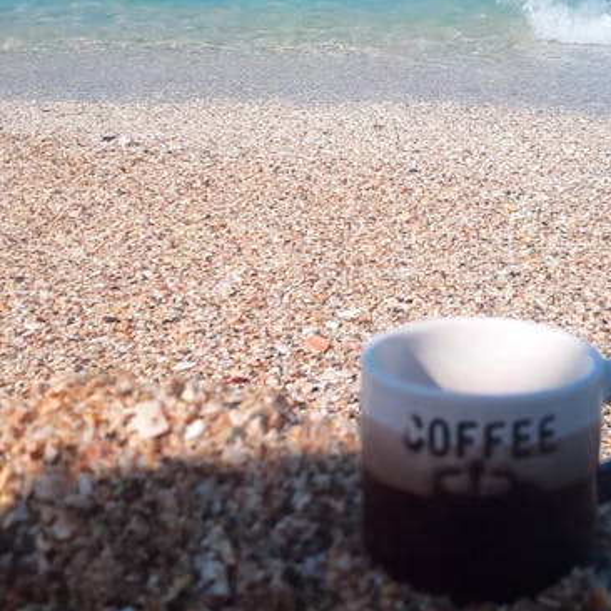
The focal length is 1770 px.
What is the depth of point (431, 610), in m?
0.546
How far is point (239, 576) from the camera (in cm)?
58.3
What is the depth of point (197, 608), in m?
0.573
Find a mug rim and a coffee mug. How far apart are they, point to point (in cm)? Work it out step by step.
Mug rim: pixel (474, 394), depth ≈ 51.5 cm
Coffee mug: pixel (498, 451), depth ≈ 51.2 cm
Offset across the image ≈ 1.8 cm
Depth offset = 51.5 − 51.2 = 0.3 cm
Distance = √(offset across the image² + depth offset²) = √(1.8² + 0.3²) = 1.8 cm
